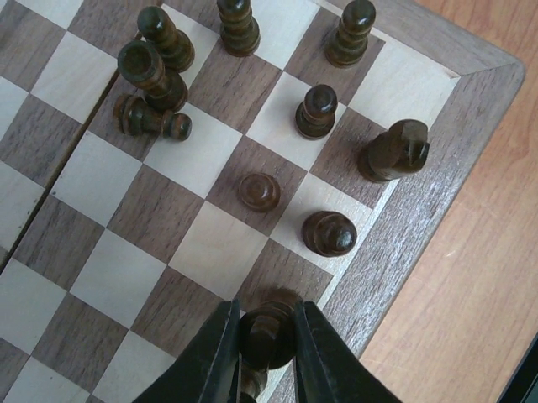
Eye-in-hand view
- How long would a straight line from the board seen at (128,232) to the dark brown pawn seen at (140,65) be? [cm] Digits only.
= 6.6
- If you measured the dark brown pawn seen at (140,65) with a tape, what would you get along its longest side? [cm] Digits only.
= 3.1
- How far away does the dark brown pawn seen at (140,65) sit from the point where this was shot? [cm] Digits only.
= 10.3
- Determine the physical width of the dark brown pawn seen at (140,65). [cm] Digits only.
= 1.1
- Range to the board? [cm] Digits only.
= 13.3
